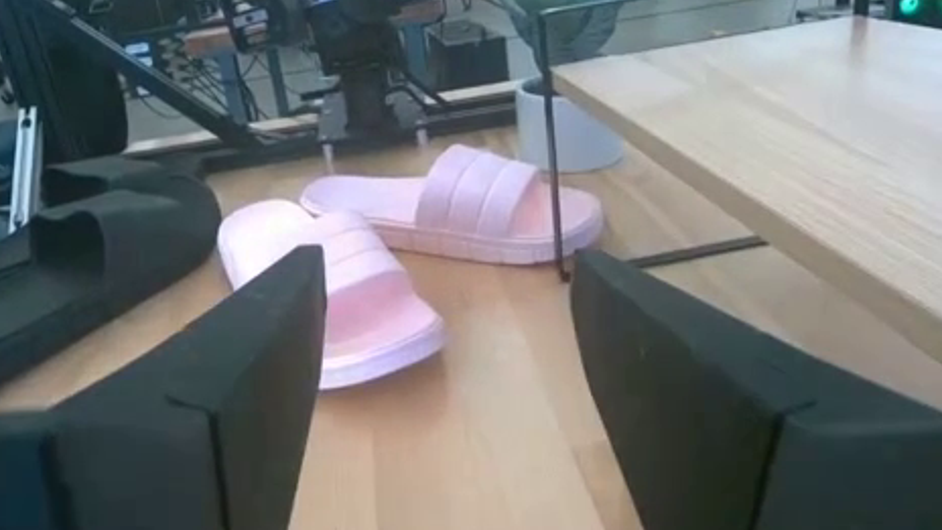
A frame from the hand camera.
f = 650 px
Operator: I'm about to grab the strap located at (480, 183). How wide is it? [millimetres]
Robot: 72
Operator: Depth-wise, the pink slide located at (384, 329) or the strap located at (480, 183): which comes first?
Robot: pink slide
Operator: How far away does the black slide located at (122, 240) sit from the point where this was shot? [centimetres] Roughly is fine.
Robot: 50
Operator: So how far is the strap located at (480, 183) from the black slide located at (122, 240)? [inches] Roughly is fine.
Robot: 11
